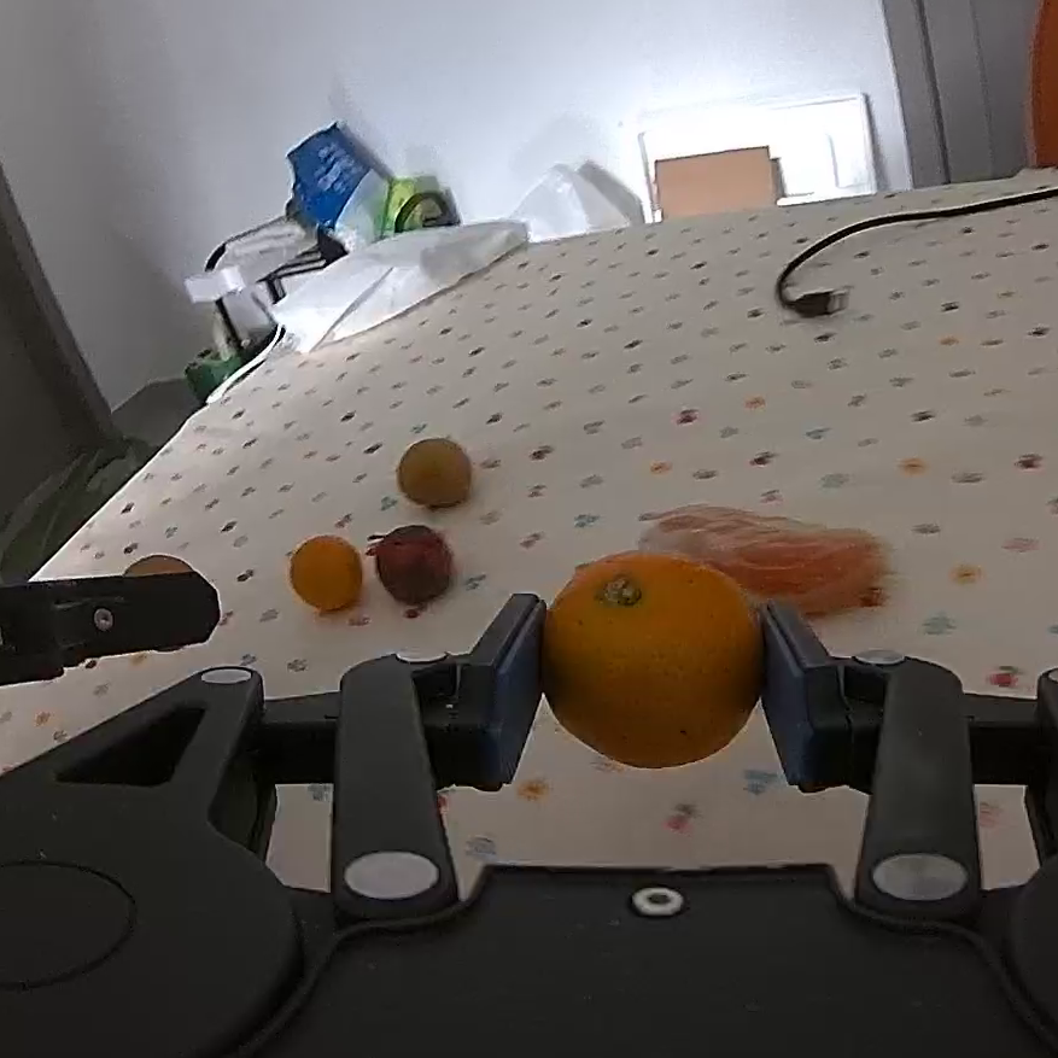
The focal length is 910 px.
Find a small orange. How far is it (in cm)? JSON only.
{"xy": [655, 673], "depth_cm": 11.5}
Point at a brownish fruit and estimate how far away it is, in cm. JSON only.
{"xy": [434, 472], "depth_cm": 32.3}
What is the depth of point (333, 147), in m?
1.859
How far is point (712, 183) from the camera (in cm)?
175.7
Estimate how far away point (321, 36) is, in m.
1.849
